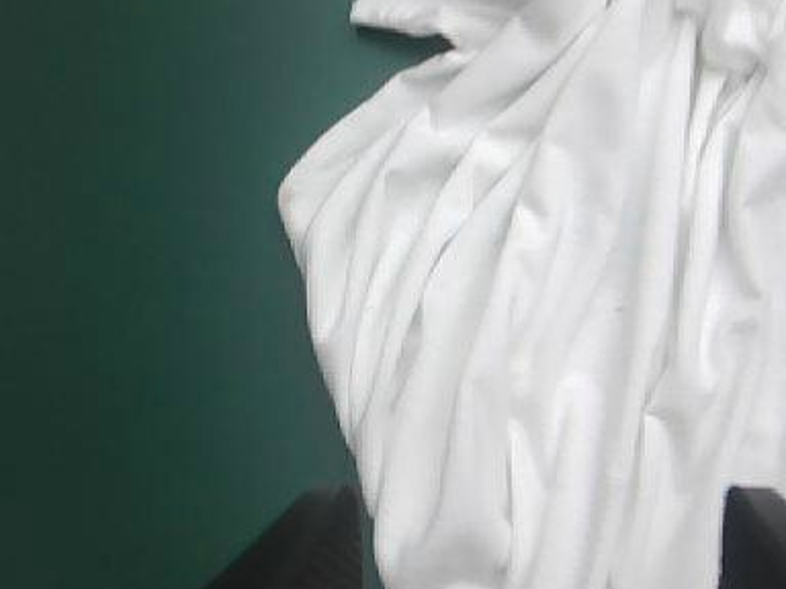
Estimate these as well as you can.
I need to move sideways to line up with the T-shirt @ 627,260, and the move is 1.5 inches to the right.
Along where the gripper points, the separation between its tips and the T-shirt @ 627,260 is 10.8 inches.
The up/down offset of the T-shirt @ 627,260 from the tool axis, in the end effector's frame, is 2.2 inches down.
